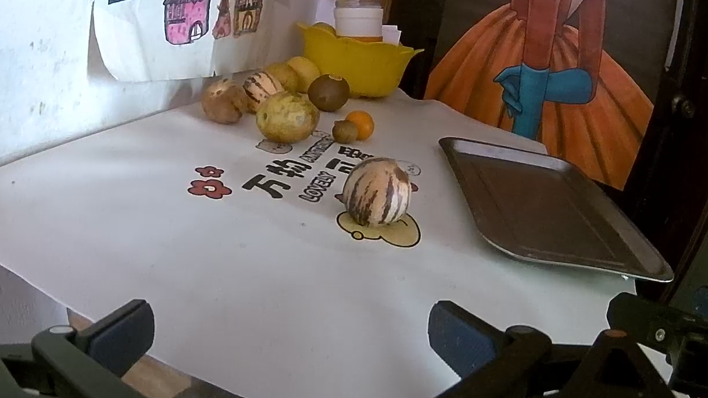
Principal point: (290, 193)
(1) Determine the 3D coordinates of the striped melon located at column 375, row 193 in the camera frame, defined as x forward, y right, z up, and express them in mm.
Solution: [284, 56, 4]
